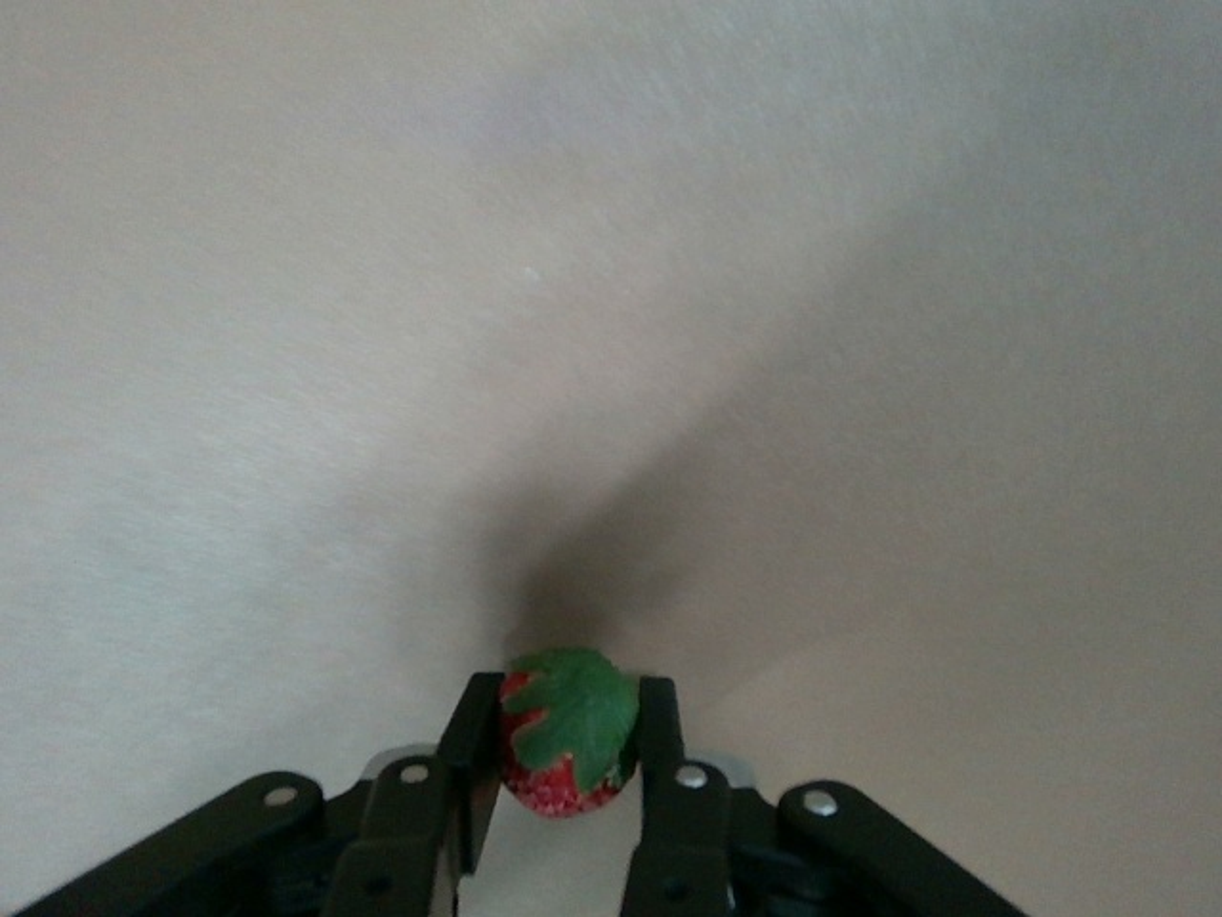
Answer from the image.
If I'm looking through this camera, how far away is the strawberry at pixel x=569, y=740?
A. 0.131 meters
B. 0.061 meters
A. 0.131 meters
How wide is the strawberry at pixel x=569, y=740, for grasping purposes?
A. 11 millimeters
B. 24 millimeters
B. 24 millimeters
